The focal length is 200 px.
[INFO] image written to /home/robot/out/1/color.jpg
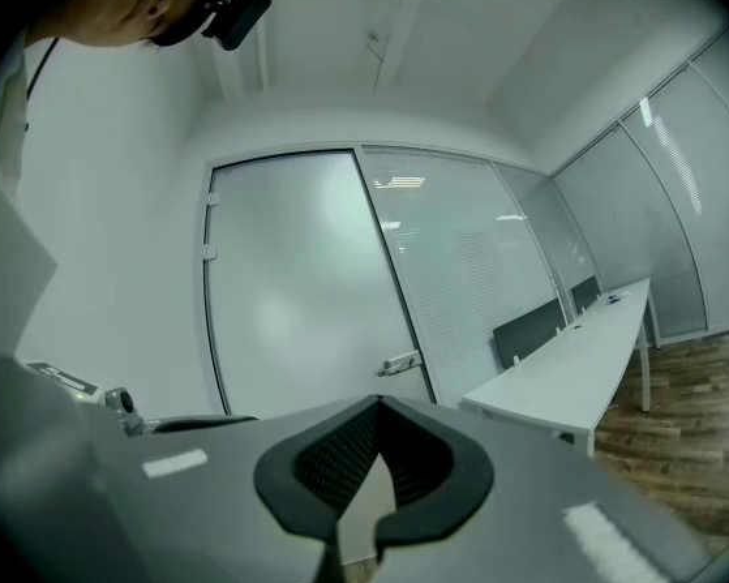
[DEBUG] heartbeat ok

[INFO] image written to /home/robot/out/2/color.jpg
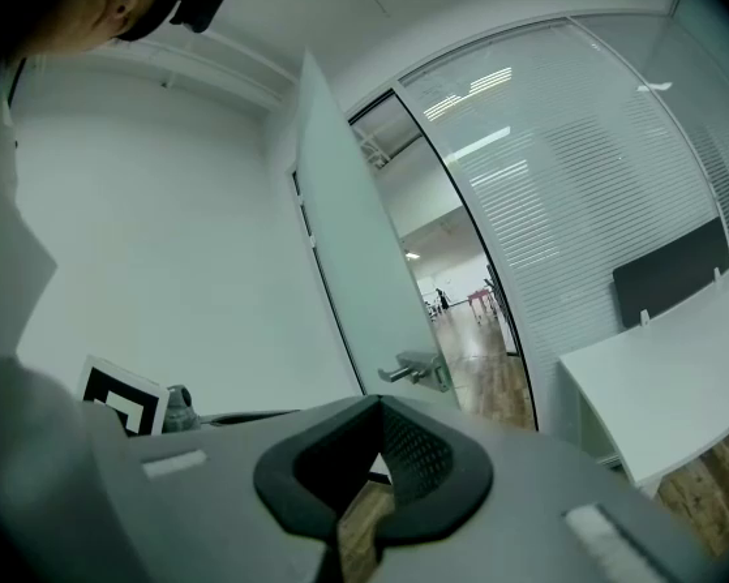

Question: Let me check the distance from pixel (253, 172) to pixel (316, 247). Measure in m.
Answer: About 0.890 m.

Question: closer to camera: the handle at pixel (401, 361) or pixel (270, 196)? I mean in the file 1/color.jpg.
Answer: The handle at pixel (401, 361).

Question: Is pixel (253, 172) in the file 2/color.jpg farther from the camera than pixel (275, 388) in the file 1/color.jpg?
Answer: Yes.

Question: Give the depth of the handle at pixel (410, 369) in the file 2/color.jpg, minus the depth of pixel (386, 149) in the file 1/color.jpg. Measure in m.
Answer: -0.732 m.

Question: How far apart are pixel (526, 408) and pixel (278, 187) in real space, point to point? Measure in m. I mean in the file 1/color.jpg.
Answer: About 1.431 m.

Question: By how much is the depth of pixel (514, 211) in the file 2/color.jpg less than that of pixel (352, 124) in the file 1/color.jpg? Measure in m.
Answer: 0.581 m.

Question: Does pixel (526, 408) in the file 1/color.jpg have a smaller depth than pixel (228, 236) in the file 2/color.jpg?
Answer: Yes.

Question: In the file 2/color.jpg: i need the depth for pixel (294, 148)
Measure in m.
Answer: About 1.227 m.

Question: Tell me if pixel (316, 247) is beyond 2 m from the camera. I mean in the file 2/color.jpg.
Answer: No.

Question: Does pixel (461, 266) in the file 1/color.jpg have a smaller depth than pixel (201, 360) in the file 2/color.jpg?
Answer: No.

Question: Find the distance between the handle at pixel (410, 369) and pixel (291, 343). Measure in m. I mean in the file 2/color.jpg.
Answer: About 0.817 m.

